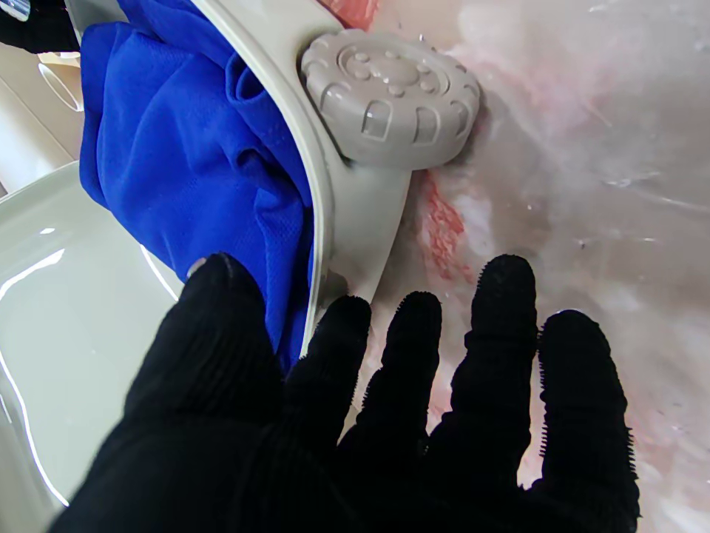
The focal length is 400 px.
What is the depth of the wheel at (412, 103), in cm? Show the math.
Physical size ≈ 5.4 cm
Edges: (306, 91), (477, 111)
Size in the image = √((477 - 306)² + (111 - 91)²) = 172 px
Distance = focal length × physical size / size in the image = 400 × 5.4 / 172 = 12.6 cm
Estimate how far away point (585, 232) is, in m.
0.133
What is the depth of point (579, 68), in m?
0.112
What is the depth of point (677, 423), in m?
0.137
